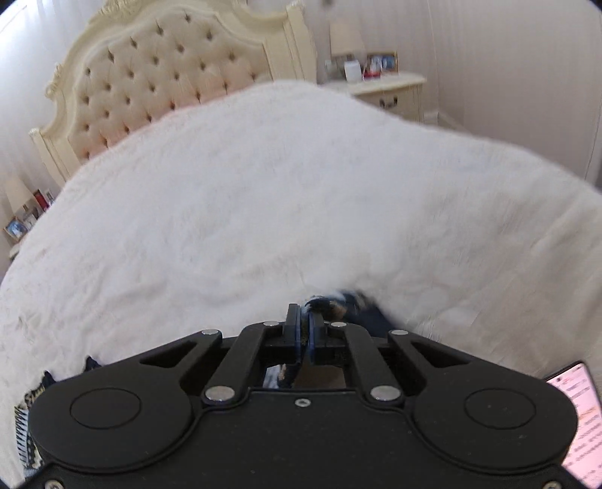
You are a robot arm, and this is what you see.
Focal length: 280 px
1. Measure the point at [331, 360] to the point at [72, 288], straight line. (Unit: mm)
657 mm.
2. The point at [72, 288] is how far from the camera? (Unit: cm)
47.3 cm.
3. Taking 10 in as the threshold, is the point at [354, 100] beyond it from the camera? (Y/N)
Y.
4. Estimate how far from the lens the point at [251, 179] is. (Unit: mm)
598 mm.
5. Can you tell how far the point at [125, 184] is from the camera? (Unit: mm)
826 mm.
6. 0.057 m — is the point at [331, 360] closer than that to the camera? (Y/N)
N.
